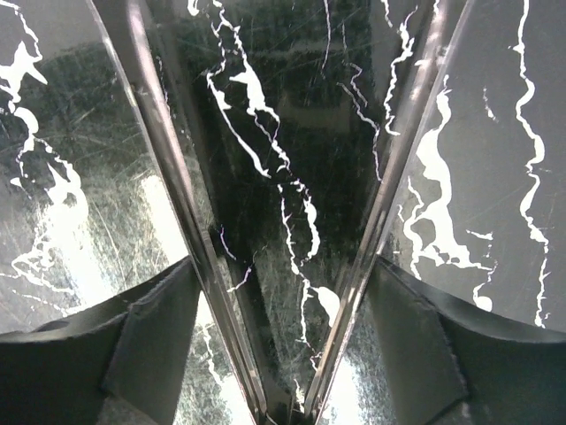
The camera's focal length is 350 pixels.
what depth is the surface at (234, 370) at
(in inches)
7.0 in
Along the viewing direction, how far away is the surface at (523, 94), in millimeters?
125 mm
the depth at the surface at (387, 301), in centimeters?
11.7 cm
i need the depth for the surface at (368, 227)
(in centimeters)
14.6 cm
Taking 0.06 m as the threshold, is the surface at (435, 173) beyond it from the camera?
Yes
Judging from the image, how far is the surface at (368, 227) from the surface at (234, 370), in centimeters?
10.2 cm
